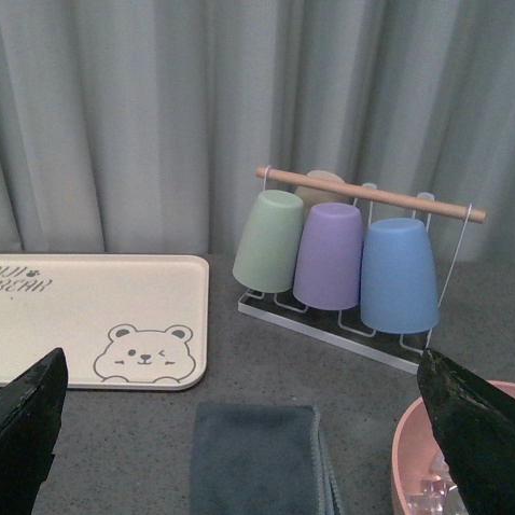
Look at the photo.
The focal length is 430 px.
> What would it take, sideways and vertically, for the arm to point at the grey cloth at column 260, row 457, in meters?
right by 0.044 m; down by 0.265 m
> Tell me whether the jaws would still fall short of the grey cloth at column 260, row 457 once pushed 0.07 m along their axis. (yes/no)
yes
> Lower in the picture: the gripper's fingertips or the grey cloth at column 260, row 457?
the grey cloth at column 260, row 457
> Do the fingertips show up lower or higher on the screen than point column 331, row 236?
lower
